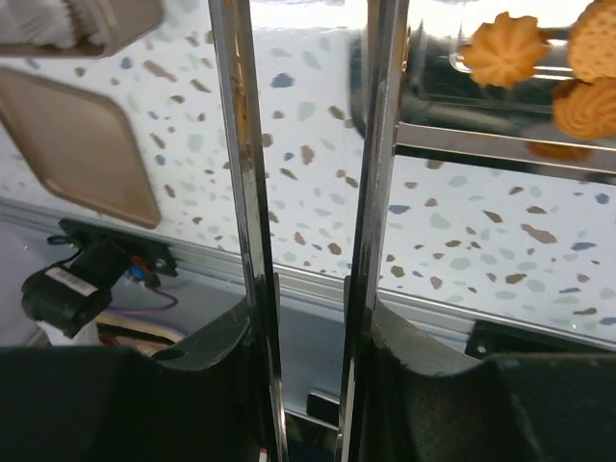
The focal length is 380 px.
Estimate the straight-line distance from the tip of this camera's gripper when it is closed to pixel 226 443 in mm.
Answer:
88

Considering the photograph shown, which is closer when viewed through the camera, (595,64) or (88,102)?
(595,64)

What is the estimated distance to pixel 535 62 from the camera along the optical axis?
0.703ft

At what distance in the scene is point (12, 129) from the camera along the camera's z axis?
448 millimetres

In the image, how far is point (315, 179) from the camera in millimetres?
347

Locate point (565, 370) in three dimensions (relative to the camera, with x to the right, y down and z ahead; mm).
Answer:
(22, 12, 33)

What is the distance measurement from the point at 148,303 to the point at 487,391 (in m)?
0.751

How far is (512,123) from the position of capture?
9.81 inches

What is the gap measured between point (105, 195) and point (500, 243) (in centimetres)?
46.9

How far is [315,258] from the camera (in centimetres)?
43.4

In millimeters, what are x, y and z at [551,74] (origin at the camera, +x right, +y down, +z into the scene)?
(139, -96, 221)

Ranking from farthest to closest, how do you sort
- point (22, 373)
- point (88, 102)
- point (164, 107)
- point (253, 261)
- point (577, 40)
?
point (88, 102), point (164, 107), point (577, 40), point (253, 261), point (22, 373)

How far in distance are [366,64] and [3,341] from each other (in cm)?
85.9

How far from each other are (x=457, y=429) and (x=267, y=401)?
2.70 inches

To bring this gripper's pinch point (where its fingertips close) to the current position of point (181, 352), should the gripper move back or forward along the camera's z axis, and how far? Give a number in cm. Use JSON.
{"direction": "back", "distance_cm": 7.7}

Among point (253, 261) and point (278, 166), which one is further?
point (278, 166)

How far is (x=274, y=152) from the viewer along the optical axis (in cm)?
34.1

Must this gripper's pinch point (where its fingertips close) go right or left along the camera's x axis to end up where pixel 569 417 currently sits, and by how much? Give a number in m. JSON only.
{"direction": "right", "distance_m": 0.022}

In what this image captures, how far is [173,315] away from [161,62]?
0.504 metres

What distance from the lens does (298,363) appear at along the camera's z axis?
66.0 centimetres

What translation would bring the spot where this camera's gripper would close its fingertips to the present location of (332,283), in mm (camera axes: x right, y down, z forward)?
(22, 38, 307)

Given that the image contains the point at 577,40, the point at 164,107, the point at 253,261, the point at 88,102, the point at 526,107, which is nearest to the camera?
the point at 253,261

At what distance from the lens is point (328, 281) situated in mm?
455

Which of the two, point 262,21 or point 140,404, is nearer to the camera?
point 140,404

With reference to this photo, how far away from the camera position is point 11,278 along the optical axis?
71.3 cm

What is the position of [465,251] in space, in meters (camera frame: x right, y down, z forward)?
(0.138, 0.014, 0.347)

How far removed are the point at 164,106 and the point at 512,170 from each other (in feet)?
0.978
